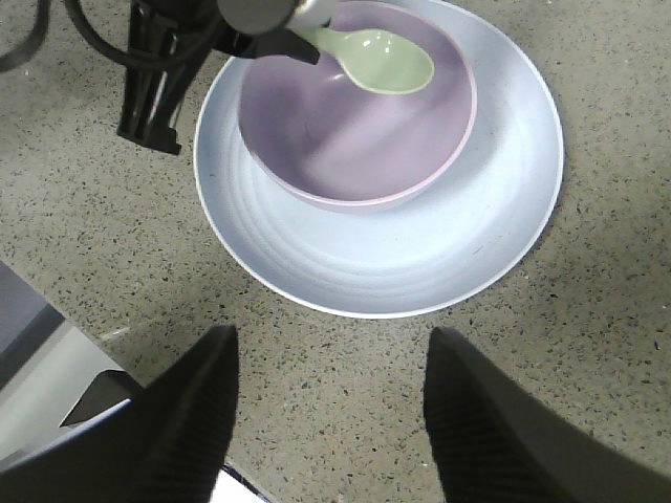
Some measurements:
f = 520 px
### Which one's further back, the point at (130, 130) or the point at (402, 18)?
point at (402, 18)

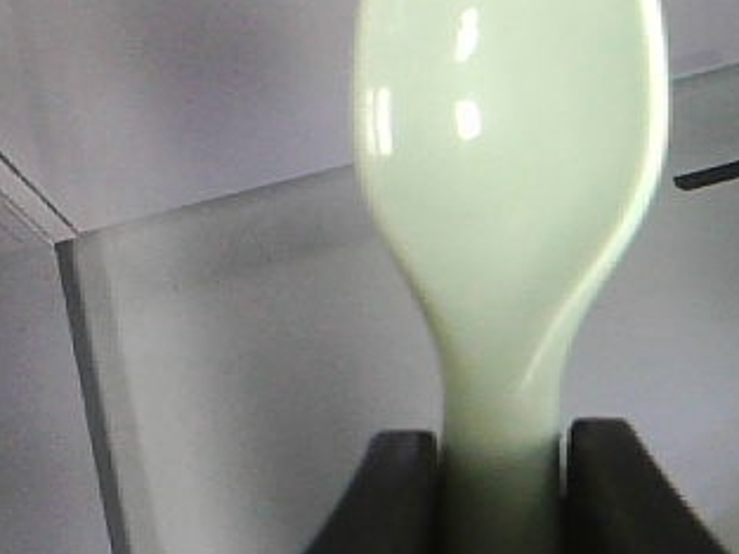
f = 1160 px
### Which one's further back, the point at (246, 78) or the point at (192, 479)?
point at (192, 479)

